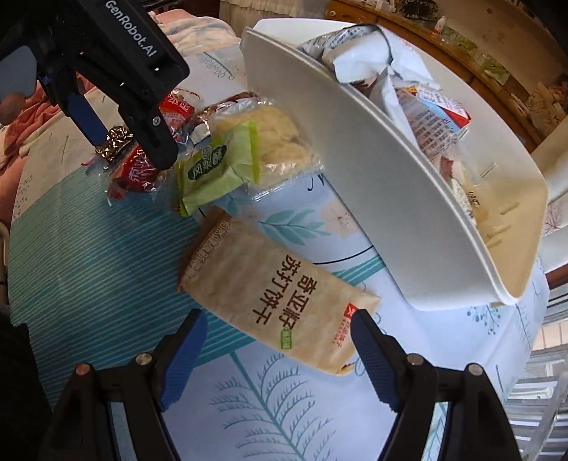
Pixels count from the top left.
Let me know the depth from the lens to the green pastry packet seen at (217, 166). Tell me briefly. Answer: Its depth is about 13.9 centimeters.
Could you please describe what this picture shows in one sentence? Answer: Black robotic grippers are positioned around a table with a patterned cloth, where several wrapped snacks lie beside a white container holding more packets.
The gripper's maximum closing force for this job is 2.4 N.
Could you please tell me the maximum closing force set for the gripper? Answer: 2.4 N
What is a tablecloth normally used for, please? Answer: Covering and protecting a table
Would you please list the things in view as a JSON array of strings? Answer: ["black robotic grippers", "white container", "beige-brown packet", "green packet", "clear packet with pale contents", "red wrappers", "silver and white wrapper", "patterned tablecloth"]
